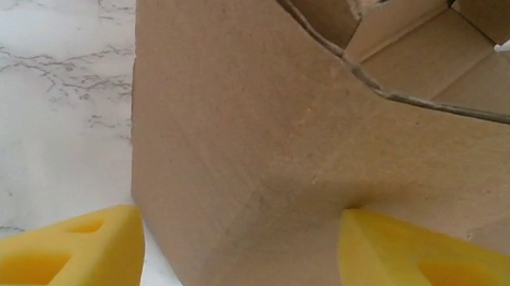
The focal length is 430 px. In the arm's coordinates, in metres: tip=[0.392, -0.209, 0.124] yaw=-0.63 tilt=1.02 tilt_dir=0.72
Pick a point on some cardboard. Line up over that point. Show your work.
Cardboard: at (321, 72)
Going straight down, the gripper lands at: (209, 245)
Gap right in the image: about -0.004 m
Gap up in the image: about 0.014 m
Image right, in the arm's axes = (cos(yaw), sin(yaw)) = (cos(-0.63), sin(-0.63)) = (0.808, -0.589)
Image up, in the arm's axes = (-sin(yaw), cos(yaw)) = (0.589, 0.808)
Move = gap right * image right + gap up * image up = -0.004 * (0.808, -0.589) + 0.014 * (0.589, 0.808) = (0.005, 0.014) m
New position = tip + move = (0.392, -0.209) + (0.005, 0.014) = (0.397, -0.195) m
Distance to move = sqrt(0.005^2 + 0.014^2) = 0.015 m
Lined up before moving (within 0.02 m)? 0.015 < 0.02, so yes
